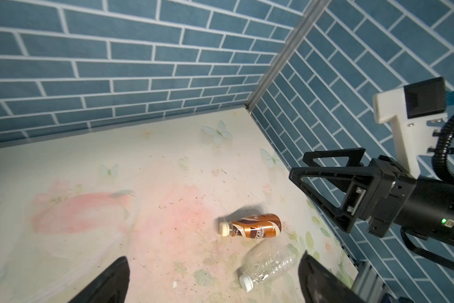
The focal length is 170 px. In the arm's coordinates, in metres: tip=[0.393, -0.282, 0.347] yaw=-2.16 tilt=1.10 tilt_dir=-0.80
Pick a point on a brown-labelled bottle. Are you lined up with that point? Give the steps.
Brown-labelled bottle: pixel (254, 226)
Going straight down, the gripper lands at: (146, 283)
Error right in the image ≈ 0.239 m
Error up in the image ≈ 0.114 m
Image right, in the arm's axes = (cos(yaw), sin(yaw)) = (cos(-2.16), sin(-2.16)) = (-0.556, -0.831)
Image up, in the arm's axes = (-sin(yaw), cos(yaw)) = (0.831, -0.556)
Move = error right * image right + error up * image up = 0.239 * (-0.556, -0.831) + 0.114 * (0.831, -0.556) = (-0.038, -0.262) m
New position = tip + move = (0.393, -0.282) + (-0.038, -0.262) = (0.355, -0.544) m
Length of the move = sqrt((-0.038)^2 + (-0.262)^2) = 0.265 m
Lined up (within 0.02 m)? 0.265 >= 0.02, so no
